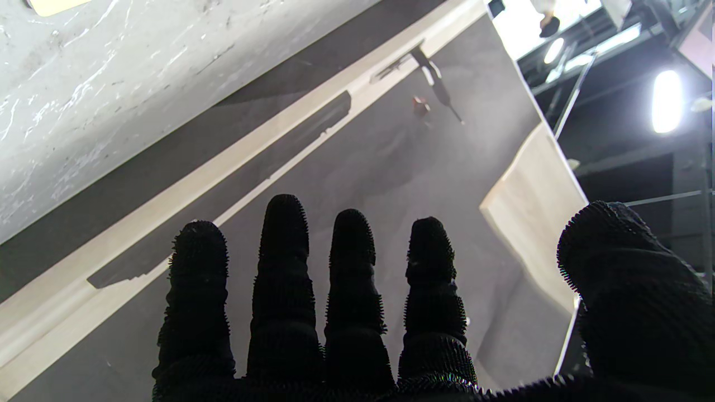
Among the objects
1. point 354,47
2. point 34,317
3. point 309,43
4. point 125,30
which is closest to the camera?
point 125,30

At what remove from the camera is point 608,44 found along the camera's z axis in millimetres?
3172

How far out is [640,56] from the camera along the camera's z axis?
3.089m

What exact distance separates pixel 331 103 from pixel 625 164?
3784mm

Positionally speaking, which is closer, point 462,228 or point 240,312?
point 240,312

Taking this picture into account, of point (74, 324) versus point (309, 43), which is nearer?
point (74, 324)

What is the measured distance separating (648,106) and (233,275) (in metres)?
4.223

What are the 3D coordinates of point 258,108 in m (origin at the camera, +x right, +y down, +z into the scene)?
(-0.188, -0.193, 0.610)

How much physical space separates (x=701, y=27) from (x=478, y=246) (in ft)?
3.002

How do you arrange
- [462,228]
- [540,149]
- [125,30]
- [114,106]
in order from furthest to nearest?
[540,149], [462,228], [114,106], [125,30]

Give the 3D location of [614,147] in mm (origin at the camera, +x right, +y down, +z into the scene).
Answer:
(2763, -601, 3194)

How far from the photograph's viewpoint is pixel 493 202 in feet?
3.000

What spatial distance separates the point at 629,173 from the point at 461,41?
131.86 inches

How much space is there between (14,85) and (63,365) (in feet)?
1.226

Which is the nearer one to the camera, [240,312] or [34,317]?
[34,317]

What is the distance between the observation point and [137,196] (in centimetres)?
47.6

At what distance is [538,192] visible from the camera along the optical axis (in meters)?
1.033

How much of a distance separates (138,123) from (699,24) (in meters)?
1.431

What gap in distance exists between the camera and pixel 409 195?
2.508 feet

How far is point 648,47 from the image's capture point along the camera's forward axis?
305.7 cm

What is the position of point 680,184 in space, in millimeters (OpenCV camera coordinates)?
(3085, -188, 2817)

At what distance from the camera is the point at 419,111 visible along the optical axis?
0.824 m

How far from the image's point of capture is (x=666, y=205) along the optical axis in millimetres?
2816
